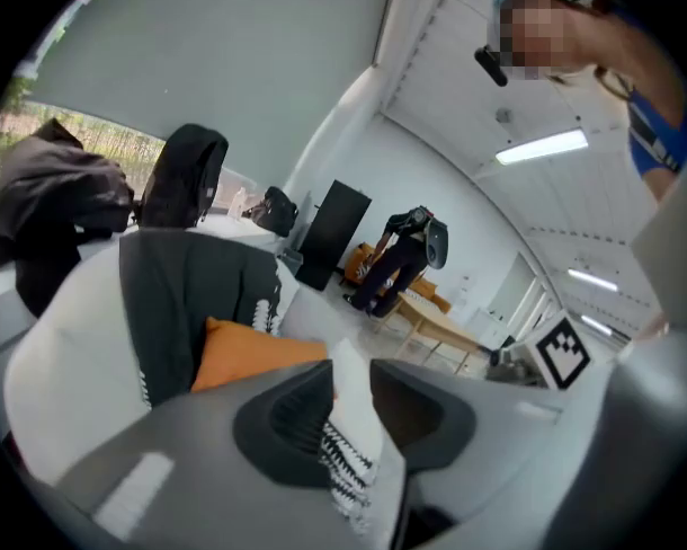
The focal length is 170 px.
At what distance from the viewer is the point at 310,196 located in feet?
5.69

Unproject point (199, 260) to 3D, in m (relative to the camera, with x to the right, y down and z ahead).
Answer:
(-0.347, -0.035, 0.342)

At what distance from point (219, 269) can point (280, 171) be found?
1238 millimetres

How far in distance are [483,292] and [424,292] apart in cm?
169.2

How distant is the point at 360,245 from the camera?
266.7cm

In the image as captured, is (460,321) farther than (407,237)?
Yes

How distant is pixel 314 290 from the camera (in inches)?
67.57

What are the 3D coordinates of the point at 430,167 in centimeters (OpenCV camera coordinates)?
(147.7, -185.5, 242.5)

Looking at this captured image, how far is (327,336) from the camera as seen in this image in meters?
0.60

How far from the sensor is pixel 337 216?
1.53 meters

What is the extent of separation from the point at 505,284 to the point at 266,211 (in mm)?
4844

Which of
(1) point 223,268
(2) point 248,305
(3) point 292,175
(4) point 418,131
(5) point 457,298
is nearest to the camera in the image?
(1) point 223,268

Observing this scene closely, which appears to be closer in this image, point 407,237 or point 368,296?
point 407,237

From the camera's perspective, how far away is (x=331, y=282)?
220.3cm

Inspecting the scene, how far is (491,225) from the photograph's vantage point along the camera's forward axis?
2700 mm

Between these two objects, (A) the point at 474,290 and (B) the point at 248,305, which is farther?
(A) the point at 474,290

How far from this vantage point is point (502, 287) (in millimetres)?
3095

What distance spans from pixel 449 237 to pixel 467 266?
0.76 metres

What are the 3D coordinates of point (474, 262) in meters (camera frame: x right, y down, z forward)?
(2.614, -0.267, 2.867)

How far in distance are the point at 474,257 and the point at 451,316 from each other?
1269 millimetres

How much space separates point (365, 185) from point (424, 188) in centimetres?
100.8

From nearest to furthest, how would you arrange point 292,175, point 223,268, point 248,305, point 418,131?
point 223,268, point 248,305, point 292,175, point 418,131

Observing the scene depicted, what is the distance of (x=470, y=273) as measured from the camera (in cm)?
292.1
